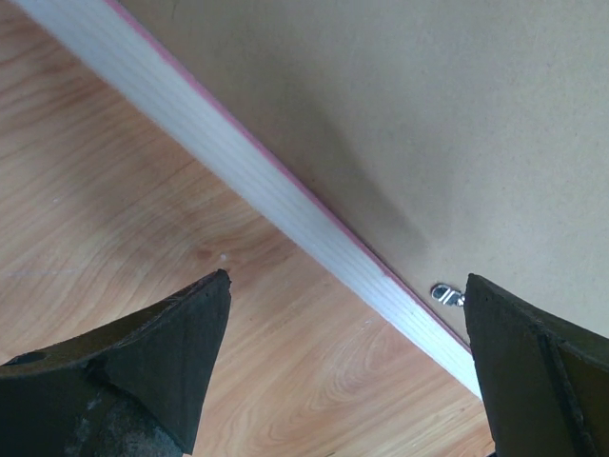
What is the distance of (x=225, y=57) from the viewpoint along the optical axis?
12.3cm

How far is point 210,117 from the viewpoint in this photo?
13.1 cm

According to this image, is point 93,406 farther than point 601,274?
No

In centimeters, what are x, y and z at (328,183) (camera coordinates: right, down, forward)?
(0.9, -1.7, 15.1)

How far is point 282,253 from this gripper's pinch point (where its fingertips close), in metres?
0.030

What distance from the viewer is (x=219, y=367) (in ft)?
0.637

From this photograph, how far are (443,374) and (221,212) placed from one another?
0.165 m

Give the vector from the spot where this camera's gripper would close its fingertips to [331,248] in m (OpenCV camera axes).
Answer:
(-0.004, -0.011, 0.016)

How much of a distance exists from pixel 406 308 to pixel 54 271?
143 millimetres

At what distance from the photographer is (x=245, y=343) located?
189mm

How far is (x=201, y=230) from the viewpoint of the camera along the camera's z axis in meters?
0.154

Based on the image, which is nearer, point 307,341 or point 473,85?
point 473,85

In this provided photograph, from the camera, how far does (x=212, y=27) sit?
0.118 meters

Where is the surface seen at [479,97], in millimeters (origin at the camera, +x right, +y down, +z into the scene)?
(62, -47, 141)

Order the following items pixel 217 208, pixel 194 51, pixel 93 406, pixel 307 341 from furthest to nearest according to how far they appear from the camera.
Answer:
pixel 307 341 > pixel 217 208 > pixel 194 51 > pixel 93 406

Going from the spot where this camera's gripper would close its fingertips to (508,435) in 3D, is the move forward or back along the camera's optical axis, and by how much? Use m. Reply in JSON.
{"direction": "back", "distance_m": 0.047}

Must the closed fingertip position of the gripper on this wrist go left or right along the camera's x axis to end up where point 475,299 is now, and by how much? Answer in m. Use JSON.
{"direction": "right", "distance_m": 0.041}

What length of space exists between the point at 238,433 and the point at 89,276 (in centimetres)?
12.2

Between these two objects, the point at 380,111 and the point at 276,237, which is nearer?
the point at 380,111

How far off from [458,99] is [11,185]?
147 mm

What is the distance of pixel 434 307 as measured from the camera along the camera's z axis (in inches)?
7.78

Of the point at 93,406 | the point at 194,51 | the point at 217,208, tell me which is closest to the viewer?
the point at 93,406

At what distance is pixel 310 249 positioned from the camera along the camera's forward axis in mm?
164

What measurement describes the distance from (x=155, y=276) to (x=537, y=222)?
165 mm

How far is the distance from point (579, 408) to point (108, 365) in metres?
0.086

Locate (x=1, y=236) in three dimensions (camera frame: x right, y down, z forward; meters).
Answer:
(-0.098, 0.003, 0.143)

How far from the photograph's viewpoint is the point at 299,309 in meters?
0.184
